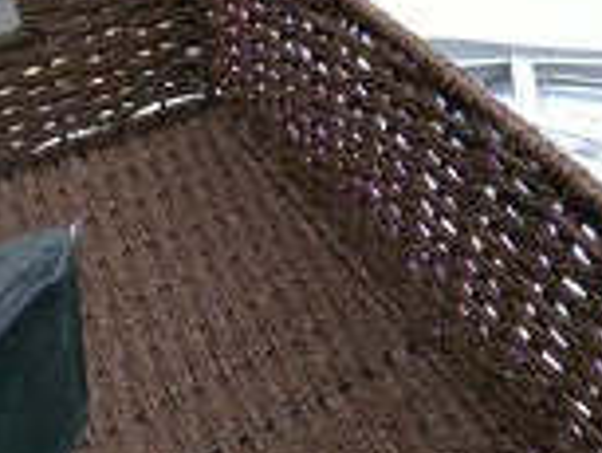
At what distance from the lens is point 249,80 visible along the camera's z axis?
374mm

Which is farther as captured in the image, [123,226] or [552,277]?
[123,226]

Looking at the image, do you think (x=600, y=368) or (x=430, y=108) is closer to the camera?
(x=600, y=368)

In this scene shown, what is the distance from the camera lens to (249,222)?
0.363 metres

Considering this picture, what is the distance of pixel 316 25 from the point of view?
11.82 inches

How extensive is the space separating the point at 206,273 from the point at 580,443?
6.34 inches

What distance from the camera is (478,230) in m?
0.251

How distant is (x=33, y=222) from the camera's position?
0.372 meters

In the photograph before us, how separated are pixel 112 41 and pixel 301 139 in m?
0.105

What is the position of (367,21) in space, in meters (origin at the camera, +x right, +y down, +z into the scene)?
(0.021, -0.065, 0.270)

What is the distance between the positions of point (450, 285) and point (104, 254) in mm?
150

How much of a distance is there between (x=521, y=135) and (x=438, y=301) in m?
0.085

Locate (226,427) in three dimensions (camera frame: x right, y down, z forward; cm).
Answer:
(-2.5, 6.8, 29.1)

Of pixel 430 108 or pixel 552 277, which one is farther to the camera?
pixel 430 108

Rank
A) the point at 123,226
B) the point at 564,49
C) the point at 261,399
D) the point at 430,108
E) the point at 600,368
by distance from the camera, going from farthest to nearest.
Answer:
the point at 564,49 > the point at 123,226 > the point at 261,399 > the point at 430,108 > the point at 600,368

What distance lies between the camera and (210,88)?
42.0 cm

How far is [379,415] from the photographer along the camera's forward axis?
29.1cm

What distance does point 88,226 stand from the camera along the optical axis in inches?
14.53

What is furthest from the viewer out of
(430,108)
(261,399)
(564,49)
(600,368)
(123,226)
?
(564,49)

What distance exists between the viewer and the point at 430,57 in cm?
24.6

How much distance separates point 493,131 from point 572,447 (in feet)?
0.314

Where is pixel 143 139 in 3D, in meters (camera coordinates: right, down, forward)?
(-0.075, -0.041, 0.410)

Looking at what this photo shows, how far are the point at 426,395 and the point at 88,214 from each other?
16.9 cm
